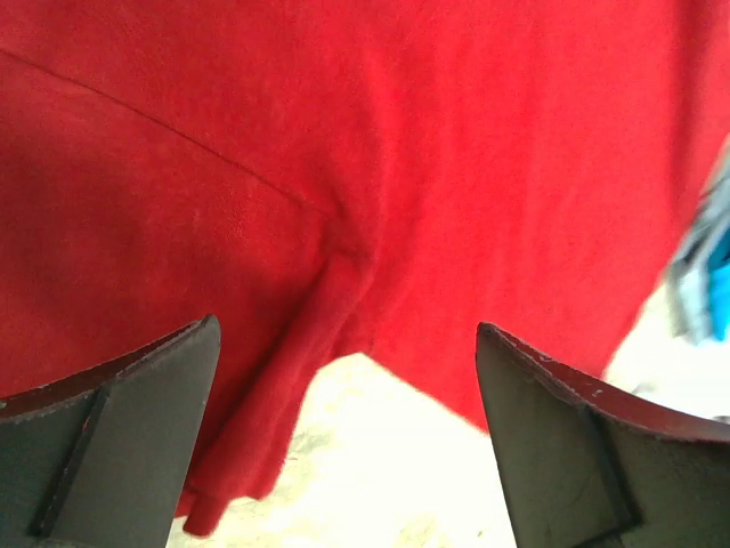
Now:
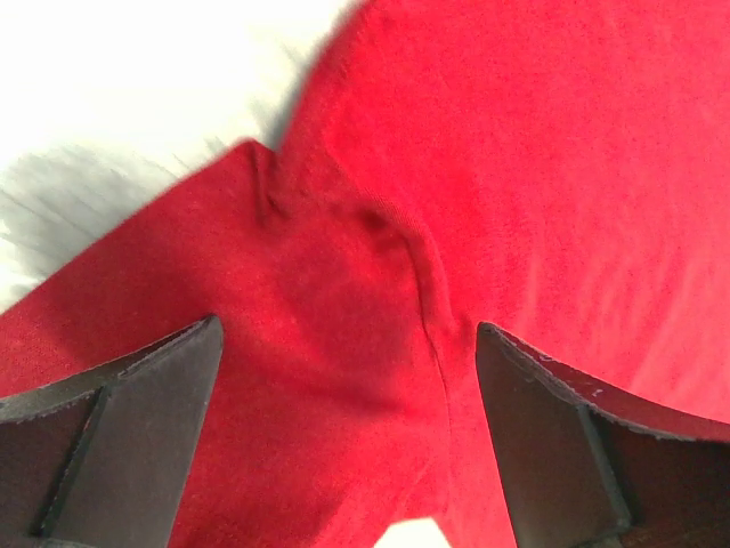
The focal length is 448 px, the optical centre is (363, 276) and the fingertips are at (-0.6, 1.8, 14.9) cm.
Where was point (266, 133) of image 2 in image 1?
out of view
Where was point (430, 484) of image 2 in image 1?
[354, 323]
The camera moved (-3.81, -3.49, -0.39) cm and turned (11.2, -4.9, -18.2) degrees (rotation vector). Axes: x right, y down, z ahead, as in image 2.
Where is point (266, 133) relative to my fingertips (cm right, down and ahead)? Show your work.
In image 1: out of view, so can't triangulate
Estimated depth ~ 13.8 cm
Right of the camera = (x - centre x) * depth / focal length = (266 - 363) * 13.8 / 448 = -3.0 cm
Down from the camera = (y - centre y) * depth / focal length = (133 - 276) * 13.8 / 448 = -4.4 cm
Offset = (right, down, depth) - fingertips = (-3.0, -4.4, 13.8) - (-0.6, 1.8, 14.9) = (-2.4, -6.2, -1.1) cm
Between the fingers? no
